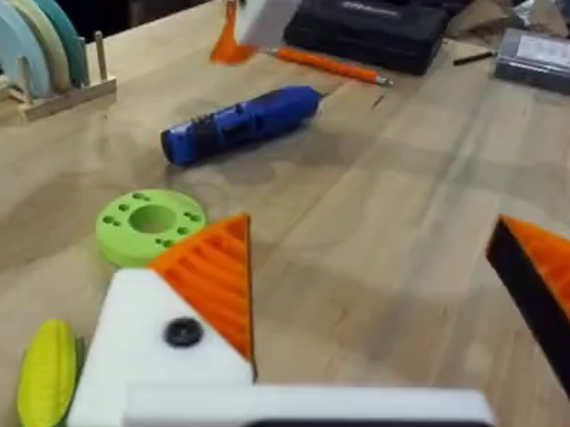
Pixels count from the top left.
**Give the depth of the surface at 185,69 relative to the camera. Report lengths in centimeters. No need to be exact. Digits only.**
71

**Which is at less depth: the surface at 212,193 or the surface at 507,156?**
surface at 212,193

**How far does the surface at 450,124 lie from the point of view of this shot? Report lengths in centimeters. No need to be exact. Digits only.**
66

